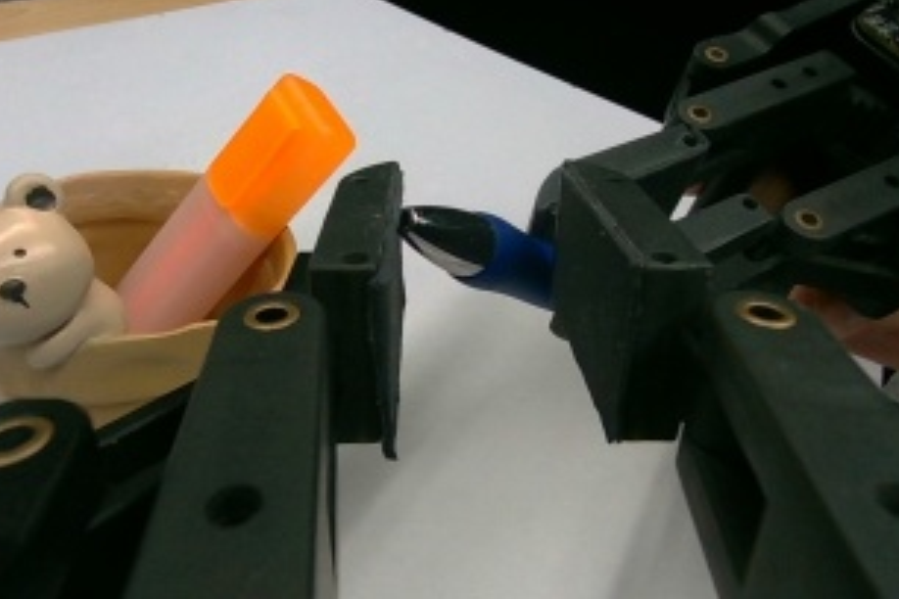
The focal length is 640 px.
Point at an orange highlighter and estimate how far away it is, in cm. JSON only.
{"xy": [280, 157], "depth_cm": 15.7}
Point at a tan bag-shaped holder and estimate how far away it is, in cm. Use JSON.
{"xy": [130, 368], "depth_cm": 14.0}
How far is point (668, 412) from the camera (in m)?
0.084
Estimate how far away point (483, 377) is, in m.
0.255
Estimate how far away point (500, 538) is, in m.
0.204
